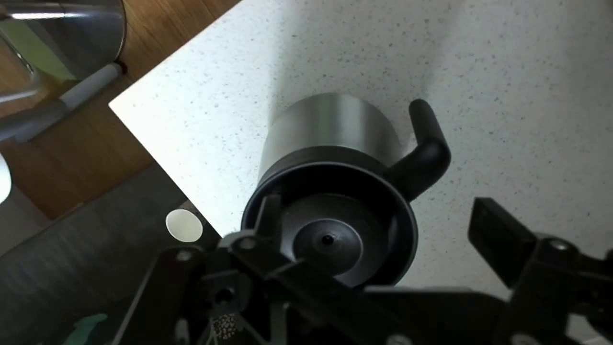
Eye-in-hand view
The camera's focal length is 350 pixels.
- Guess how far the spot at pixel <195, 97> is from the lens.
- around 39.8 centimeters
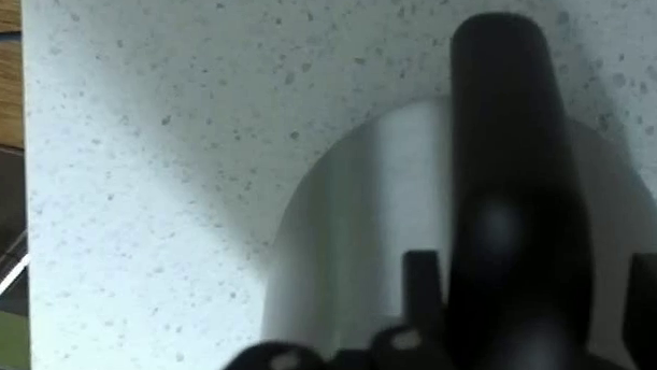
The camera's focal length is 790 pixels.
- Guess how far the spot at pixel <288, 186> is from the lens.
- around 32.2 centimeters
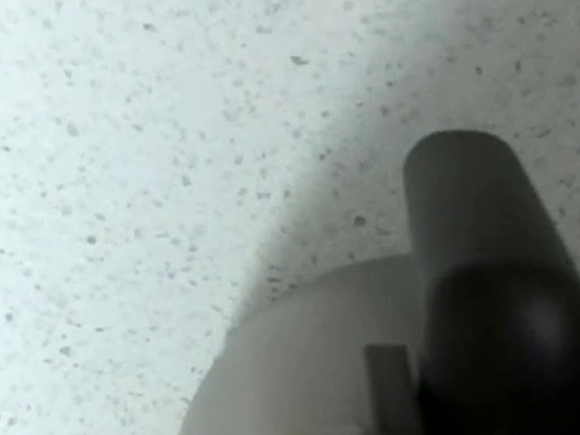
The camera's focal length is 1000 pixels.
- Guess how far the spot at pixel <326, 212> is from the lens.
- around 30.4 centimeters
